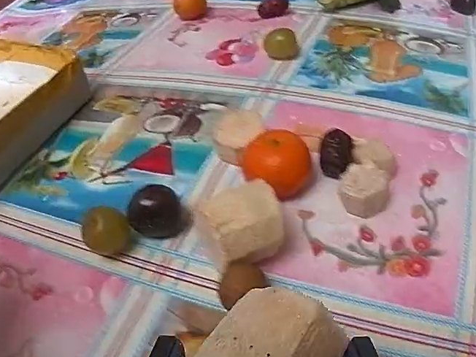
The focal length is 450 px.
To avoid crossing, the arm entering from the image's right edge should take which object, the orange fruit at <276, 157> or the dark fruit at <154, 206>?

the orange fruit

Which side edge of the image, right or left, would the dark fruit at <154, 206> reach first if pushed sideways along the shortest route out?

left

If the image is rotated 180 degrees, which side of the green fruit at <106, 229> does the orange fruit at <276, 157> end up on: right or left?

left

